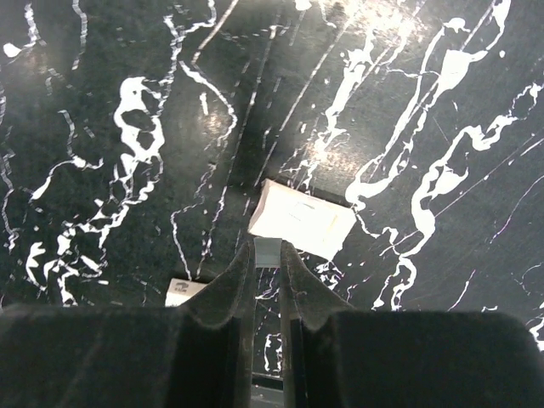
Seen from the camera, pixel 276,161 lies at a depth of 184 mm.
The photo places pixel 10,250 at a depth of 209 mm.
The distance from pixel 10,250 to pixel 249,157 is 165 mm.
